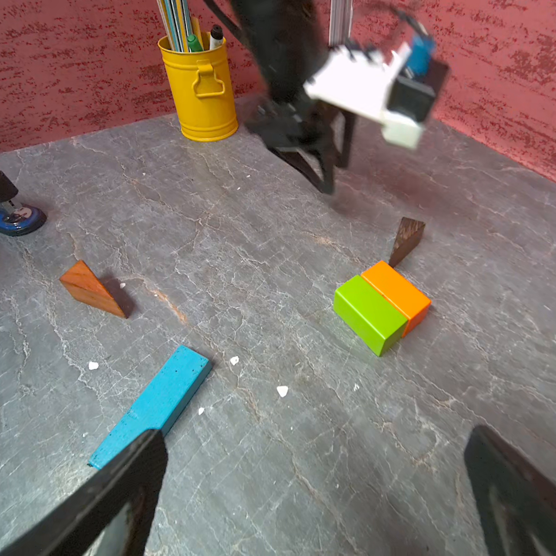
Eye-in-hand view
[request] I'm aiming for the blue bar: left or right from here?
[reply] left
